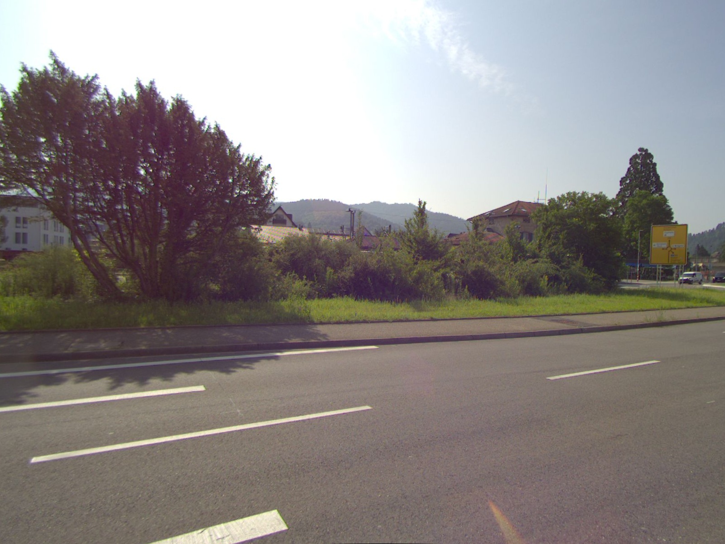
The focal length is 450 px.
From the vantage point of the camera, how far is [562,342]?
967 centimetres

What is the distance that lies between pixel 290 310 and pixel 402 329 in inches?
118

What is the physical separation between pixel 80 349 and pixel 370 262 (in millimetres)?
9590

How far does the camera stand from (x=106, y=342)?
8262 mm

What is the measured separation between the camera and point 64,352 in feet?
25.1

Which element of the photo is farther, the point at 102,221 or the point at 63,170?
the point at 102,221

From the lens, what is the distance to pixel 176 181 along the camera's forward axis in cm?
1222

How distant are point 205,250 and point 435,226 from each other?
10.7 meters

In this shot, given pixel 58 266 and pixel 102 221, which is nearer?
pixel 102 221

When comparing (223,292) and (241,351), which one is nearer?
(241,351)

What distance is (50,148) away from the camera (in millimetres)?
12302

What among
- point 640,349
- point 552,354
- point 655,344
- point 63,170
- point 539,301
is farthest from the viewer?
point 539,301

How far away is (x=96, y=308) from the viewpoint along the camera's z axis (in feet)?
35.3

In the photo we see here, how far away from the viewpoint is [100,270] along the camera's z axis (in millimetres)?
12731

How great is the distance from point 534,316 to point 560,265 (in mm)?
13221

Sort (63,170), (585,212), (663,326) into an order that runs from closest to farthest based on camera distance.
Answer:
(63,170)
(663,326)
(585,212)

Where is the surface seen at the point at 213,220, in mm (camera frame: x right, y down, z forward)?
(-4456, -1495, 13662)

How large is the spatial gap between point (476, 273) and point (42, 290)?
1449cm

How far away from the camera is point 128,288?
13806 mm

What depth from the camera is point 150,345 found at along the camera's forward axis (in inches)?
321

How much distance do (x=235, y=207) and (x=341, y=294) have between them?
4292mm

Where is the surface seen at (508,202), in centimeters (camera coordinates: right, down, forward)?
(2164, -992, 6506)

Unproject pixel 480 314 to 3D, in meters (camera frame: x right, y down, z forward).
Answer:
(3.59, 1.25, 13.38)
